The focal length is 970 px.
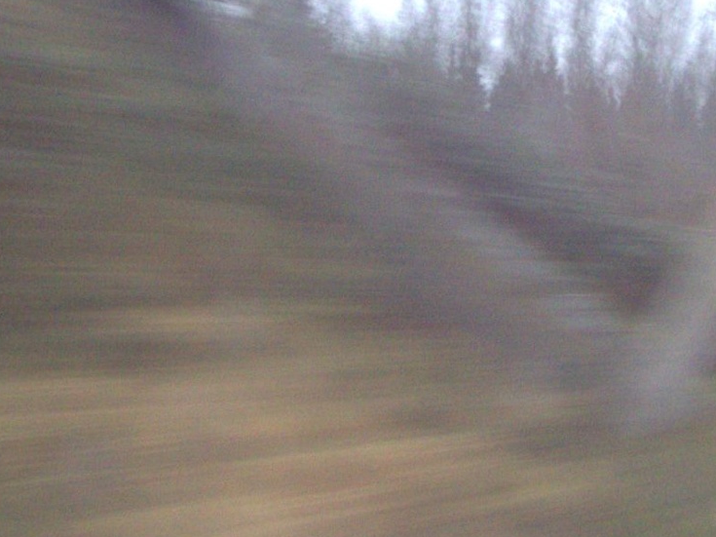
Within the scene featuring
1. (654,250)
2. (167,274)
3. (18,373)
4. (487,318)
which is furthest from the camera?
(654,250)

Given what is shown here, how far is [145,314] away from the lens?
5.81 meters

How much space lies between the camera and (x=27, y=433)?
4714mm

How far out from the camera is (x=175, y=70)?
8937mm

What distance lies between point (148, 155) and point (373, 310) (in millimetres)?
2090

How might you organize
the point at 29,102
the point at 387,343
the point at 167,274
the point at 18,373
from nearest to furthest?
the point at 18,373, the point at 167,274, the point at 387,343, the point at 29,102

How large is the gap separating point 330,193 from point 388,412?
3032mm

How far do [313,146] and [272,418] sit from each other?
474 centimetres

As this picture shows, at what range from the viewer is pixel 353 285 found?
7.02 meters

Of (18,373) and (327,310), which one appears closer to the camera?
(18,373)

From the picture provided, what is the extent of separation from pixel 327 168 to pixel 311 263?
2745 mm

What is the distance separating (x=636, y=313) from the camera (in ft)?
44.0

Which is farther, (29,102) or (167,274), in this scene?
(29,102)

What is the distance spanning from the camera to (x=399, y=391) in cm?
618

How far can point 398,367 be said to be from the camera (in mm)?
6408

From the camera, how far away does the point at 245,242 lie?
6.34 meters

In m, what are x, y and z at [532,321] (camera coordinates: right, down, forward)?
(1.72, 0.50, 9.43)

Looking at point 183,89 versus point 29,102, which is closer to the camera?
point 29,102

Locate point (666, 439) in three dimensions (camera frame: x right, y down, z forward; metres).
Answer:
(2.56, 1.36, 7.86)

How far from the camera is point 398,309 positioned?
7.32 metres

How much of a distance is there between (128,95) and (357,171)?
377cm

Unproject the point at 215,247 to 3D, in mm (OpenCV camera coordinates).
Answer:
(-913, -132, 6342)

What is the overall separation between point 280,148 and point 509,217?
255 inches
